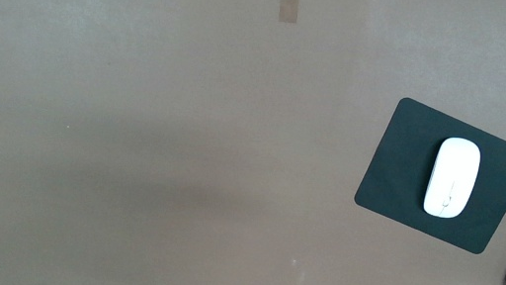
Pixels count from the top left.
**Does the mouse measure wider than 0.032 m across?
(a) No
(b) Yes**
b

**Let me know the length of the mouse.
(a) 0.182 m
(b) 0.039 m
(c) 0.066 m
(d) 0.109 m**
d

